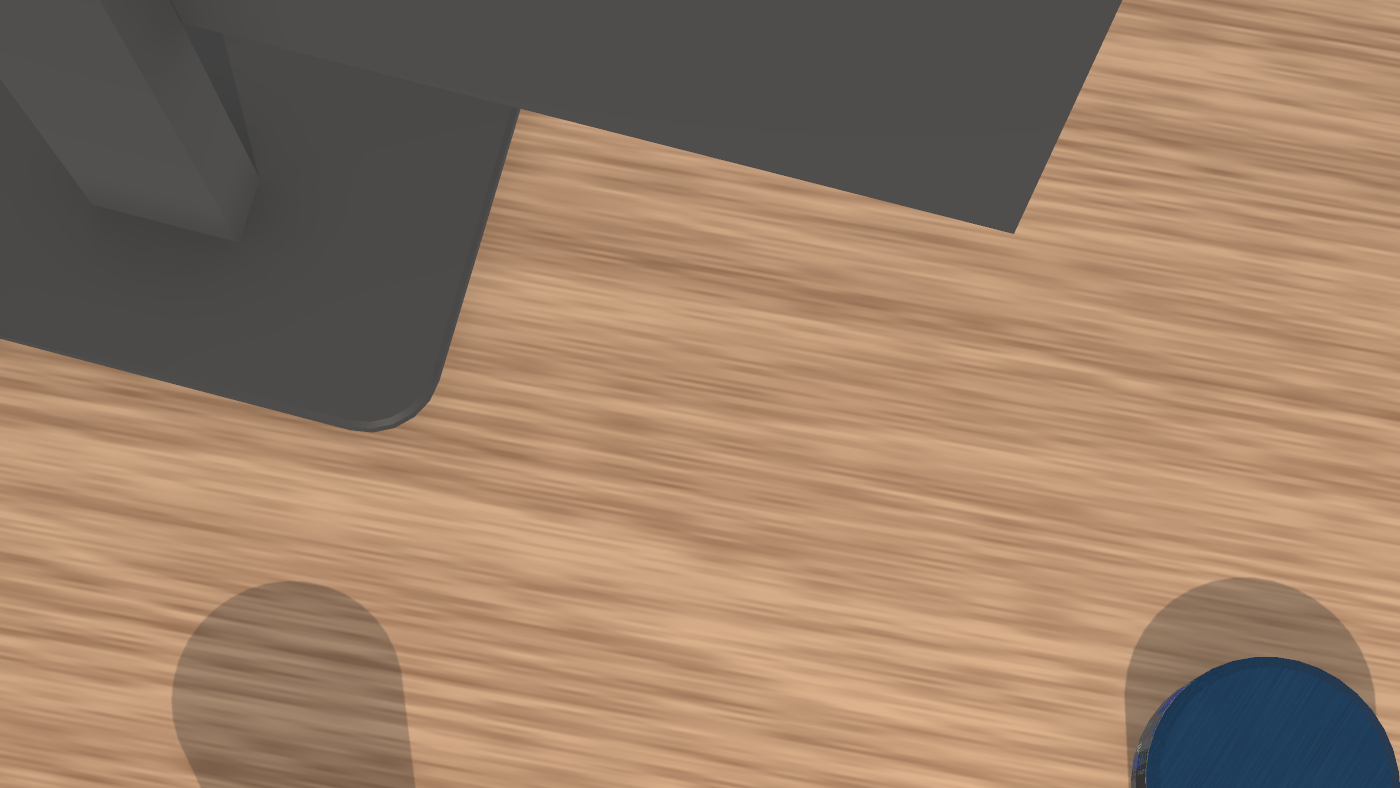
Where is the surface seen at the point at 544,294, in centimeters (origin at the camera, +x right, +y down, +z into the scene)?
(-5.6, -3.6, 86.9)

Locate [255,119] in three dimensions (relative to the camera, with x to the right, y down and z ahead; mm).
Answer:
(-162, -100, 873)

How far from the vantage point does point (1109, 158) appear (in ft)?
2.901

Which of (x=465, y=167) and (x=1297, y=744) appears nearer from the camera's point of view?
(x=1297, y=744)

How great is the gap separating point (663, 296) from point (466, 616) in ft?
0.445

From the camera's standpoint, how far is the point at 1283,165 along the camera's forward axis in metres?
0.885

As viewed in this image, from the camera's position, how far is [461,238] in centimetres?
86.3

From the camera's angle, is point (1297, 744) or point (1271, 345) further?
point (1271, 345)

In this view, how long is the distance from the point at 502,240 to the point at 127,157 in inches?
5.68

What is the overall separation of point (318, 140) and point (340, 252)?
0.143 ft

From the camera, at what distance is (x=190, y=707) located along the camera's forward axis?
0.831m

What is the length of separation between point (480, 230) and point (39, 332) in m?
0.160

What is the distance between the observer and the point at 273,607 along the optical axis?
0.840 metres

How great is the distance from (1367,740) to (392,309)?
36.7cm

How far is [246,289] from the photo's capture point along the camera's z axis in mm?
857

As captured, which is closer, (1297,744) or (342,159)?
(1297,744)

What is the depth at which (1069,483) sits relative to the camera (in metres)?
0.855

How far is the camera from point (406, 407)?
0.848 m

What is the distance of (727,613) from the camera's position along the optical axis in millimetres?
842

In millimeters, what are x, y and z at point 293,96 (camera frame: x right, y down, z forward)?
(-148, -109, 875)

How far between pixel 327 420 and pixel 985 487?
23.5 cm
